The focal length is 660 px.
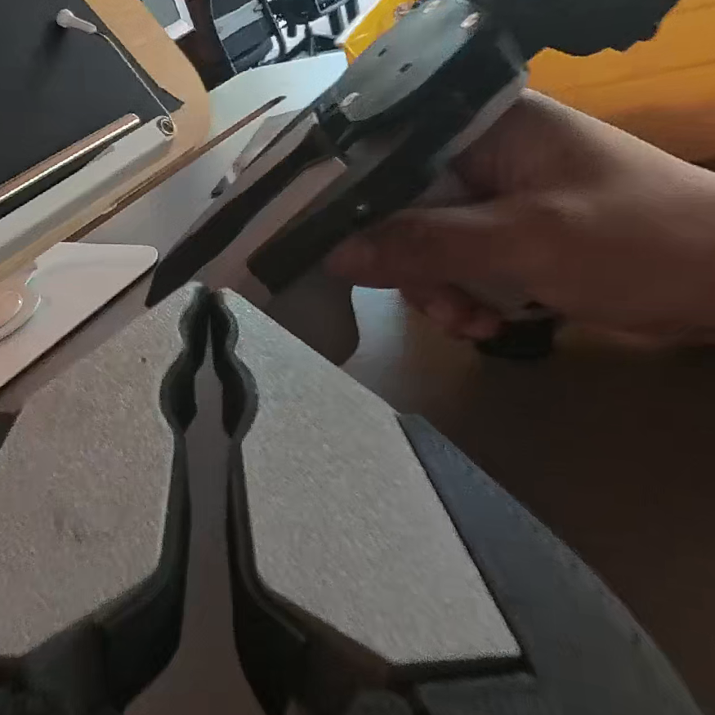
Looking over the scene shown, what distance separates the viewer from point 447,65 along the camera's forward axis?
18.6 centimetres

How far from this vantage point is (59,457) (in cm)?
8.1

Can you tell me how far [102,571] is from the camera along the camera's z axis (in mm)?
68

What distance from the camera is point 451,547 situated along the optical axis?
3.16 inches

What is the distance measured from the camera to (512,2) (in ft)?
0.63

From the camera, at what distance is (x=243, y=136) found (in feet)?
2.09

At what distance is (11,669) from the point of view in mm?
57

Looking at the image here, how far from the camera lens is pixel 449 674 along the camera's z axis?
6.7cm

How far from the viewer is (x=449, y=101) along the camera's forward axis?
18.3 centimetres
